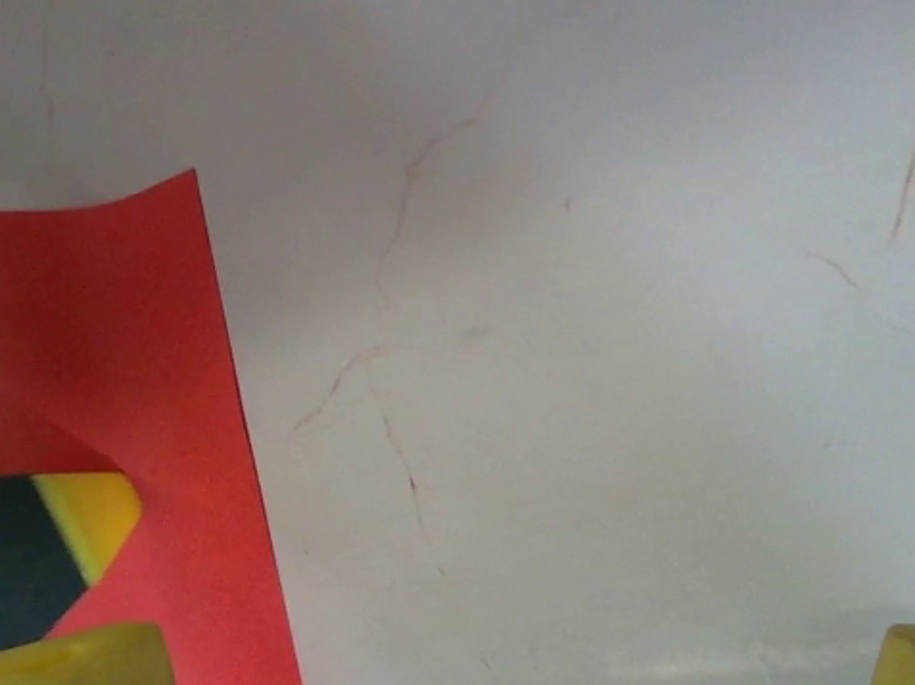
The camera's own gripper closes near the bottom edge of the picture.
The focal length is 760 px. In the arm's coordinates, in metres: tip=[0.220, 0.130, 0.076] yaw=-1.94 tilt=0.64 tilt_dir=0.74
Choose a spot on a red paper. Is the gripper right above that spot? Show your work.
Red paper: at (100, 359)
Spot straight below the gripper: (707, 510)
Error right in the picture ≈ -0.221 m
Error up in the picture ≈ 0.011 m
Picture right, in the arm's axes = (cos(yaw), sin(yaw)) = (cos(-1.94), sin(-1.94)) = (-0.361, -0.933)
Picture up, in the arm's axes = (-sin(yaw), cos(yaw)) = (0.933, -0.361)
Move = error right × picture right + error up × picture up = -0.221 × (-0.361, -0.933) + 0.011 × (0.933, -0.361) = (0.090, 0.202) m
New position = tip + move = (0.220, 0.130) + (0.090, 0.202) = (0.310, 0.332) m
Distance to move = √(0.090² + 0.202²) = 0.221 m
Lined up (within 0.02 m)? 0.221 ≥ 0.02, so no
